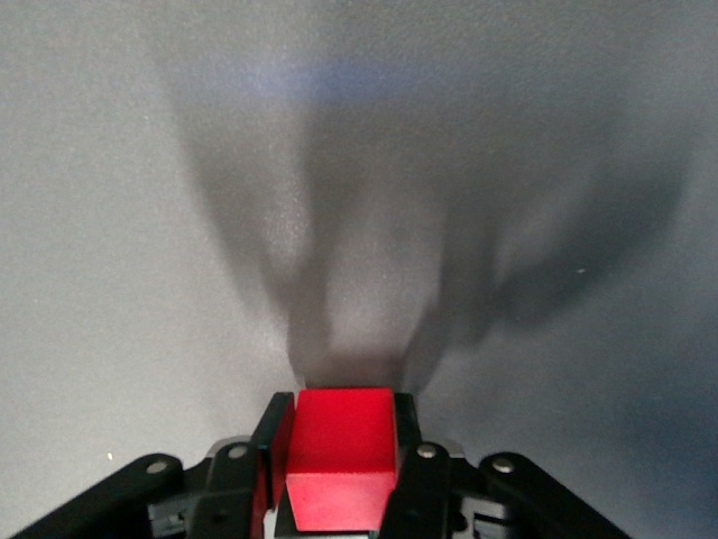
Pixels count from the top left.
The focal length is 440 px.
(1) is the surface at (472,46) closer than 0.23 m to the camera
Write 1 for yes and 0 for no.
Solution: 1
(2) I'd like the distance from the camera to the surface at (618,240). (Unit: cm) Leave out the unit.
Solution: 13.0
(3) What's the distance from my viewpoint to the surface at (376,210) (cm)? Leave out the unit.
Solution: 12.8
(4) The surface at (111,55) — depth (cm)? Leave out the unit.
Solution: 11.1
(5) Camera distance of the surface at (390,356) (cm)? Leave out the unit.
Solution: 15.6
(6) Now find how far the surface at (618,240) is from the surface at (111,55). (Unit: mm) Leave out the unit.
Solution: 151
